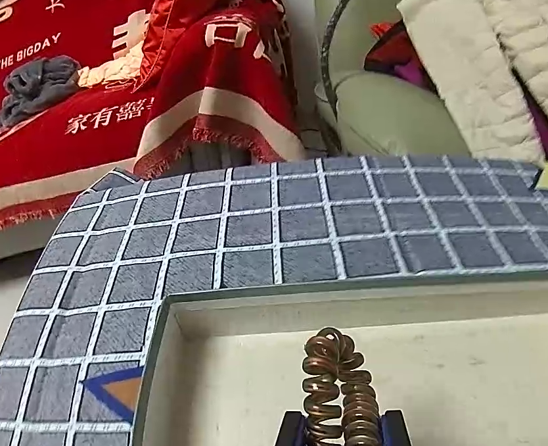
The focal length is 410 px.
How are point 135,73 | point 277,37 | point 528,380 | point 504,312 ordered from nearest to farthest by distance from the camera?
point 528,380, point 504,312, point 135,73, point 277,37

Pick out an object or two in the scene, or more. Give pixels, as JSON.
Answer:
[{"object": "coppery coil tie", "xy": [340, 429]}]

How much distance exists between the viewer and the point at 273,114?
2.671 ft

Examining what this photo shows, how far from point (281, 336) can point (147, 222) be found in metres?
0.167

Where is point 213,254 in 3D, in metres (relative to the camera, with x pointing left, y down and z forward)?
(0.042, 0.021, 0.280)

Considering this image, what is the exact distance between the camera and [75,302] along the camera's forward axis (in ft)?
0.841

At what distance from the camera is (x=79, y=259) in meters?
0.294

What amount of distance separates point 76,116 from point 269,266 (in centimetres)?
86.6

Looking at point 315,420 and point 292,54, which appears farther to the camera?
point 292,54

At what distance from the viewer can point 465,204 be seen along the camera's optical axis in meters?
0.307

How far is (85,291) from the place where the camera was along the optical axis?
265 millimetres

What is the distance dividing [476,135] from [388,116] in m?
0.142

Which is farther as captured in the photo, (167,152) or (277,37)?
(277,37)

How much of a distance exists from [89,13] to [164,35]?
1.956 feet

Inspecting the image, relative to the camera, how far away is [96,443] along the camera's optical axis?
17.2 cm

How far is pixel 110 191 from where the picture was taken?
0.370m

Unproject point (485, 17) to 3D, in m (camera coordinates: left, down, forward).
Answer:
(-0.334, -0.381, 0.573)

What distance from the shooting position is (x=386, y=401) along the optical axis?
173 millimetres
